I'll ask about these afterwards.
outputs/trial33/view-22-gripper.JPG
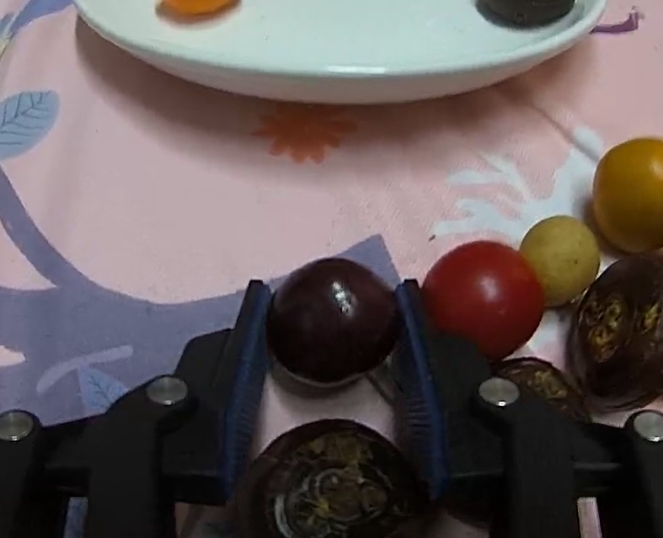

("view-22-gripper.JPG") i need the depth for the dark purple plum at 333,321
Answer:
Approximately 10.9 centimeters.
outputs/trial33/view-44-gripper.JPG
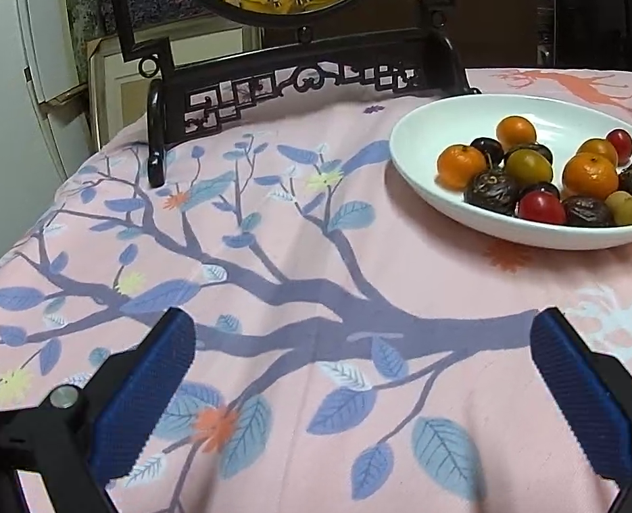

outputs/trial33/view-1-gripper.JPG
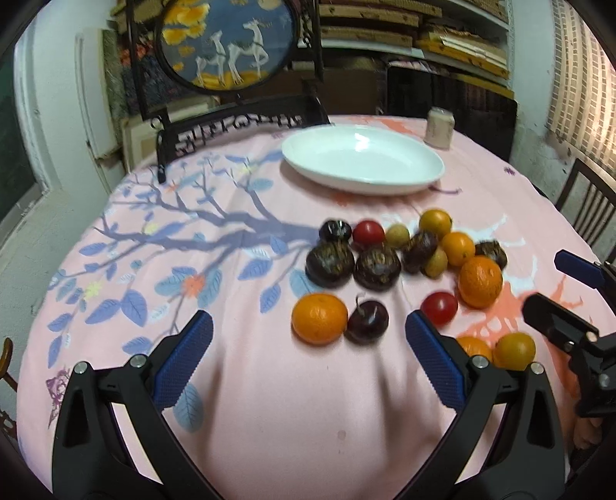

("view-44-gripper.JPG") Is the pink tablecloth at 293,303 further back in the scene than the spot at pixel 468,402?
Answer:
Yes.
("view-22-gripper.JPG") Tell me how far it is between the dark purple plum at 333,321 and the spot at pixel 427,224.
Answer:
Estimated: 6.0 centimeters.
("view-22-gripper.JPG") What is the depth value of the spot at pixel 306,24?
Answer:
It's roughly 19.8 centimeters from the lens.
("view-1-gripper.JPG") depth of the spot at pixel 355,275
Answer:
Roughly 19.7 centimeters from the viewpoint.
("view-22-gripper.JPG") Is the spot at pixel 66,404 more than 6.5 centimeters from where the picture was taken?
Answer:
Yes.
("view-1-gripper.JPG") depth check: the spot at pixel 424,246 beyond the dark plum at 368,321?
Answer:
Yes.
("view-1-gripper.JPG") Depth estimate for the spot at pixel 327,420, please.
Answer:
11.6 centimeters.
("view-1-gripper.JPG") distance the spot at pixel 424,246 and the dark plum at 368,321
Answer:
Looks like 8.6 centimeters.
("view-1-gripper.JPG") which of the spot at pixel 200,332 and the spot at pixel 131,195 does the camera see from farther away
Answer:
My answer is the spot at pixel 131,195.
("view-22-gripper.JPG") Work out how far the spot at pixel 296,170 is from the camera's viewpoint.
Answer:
I'd estimate 16.5 centimeters.
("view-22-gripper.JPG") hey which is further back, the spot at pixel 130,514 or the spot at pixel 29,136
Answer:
Farther: the spot at pixel 29,136
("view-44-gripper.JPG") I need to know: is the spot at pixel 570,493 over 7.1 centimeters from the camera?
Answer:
Yes.
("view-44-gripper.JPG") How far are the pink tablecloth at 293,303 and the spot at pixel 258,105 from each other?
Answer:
Approximately 35.9 centimeters.
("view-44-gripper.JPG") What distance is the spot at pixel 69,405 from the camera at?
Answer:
Approximately 7.0 centimeters.
